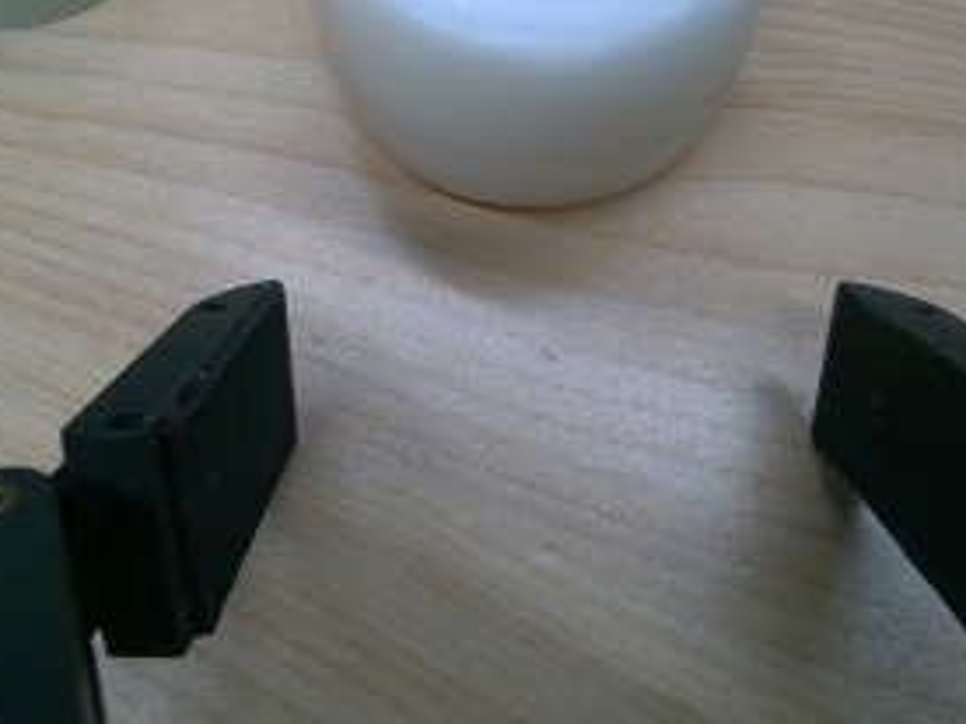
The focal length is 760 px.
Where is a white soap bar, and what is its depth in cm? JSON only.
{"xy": [537, 8], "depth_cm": 9.4}
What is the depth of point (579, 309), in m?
0.114
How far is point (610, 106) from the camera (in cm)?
9.9
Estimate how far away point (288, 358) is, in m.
0.090
